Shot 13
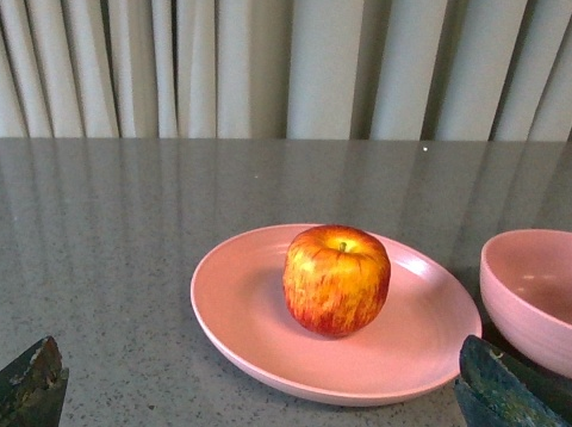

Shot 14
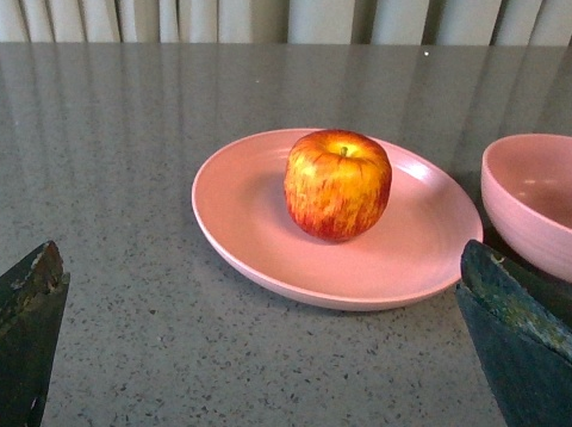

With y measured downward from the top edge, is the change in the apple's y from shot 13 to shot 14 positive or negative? Negative.
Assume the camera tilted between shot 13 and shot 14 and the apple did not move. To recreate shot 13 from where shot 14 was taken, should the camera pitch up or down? Up.
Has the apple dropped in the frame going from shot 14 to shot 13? Yes.
